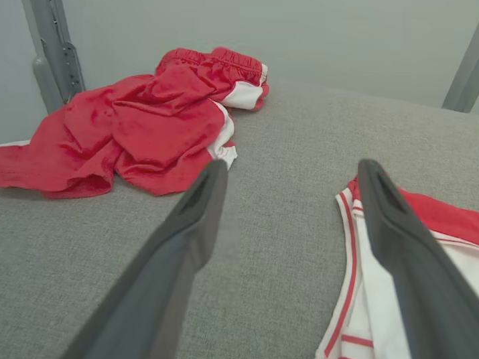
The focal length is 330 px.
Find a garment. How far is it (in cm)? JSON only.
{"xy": [147, 127], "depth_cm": 30.5}
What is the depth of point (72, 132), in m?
0.313
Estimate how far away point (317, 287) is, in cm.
23.0
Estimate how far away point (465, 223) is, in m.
0.271
